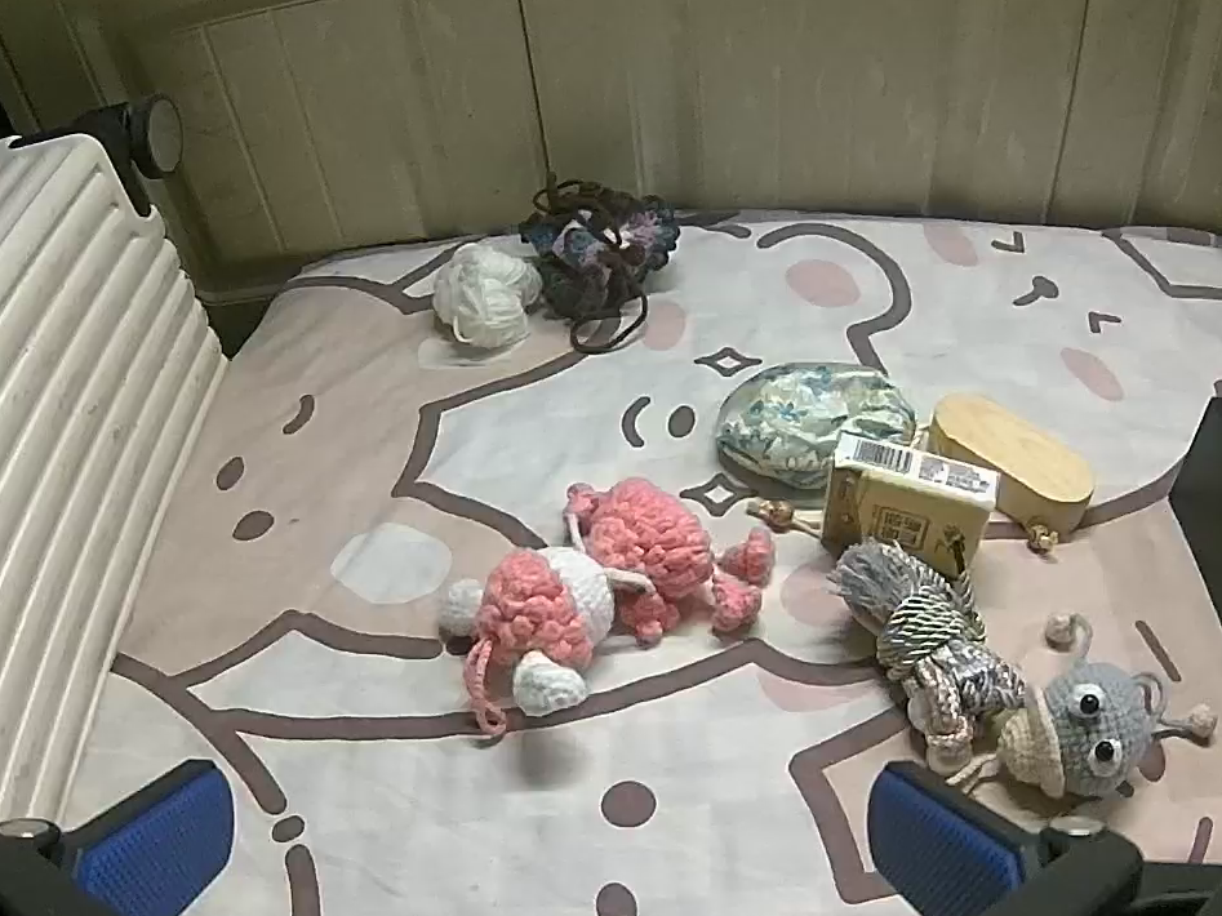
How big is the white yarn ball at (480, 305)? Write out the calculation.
Physical size ~ 6.2 cm
Endpoints: (468, 345), (499, 246)
Size in the image = sqrt((499 - 468)**2 + (345 - 246)**2) = 104 px
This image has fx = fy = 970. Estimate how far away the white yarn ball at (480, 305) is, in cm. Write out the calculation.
Depth = focal length * physical size / size in the image = 970 * 6.2 / 104 = 57.8 cm
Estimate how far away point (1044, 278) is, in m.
0.550
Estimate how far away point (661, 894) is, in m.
0.347
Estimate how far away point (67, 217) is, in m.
0.432
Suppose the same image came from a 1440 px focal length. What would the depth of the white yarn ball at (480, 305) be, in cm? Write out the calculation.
Depth = focal length * physical size / size in the image = 1440 * 6.2 / 104 = 85.8 cm
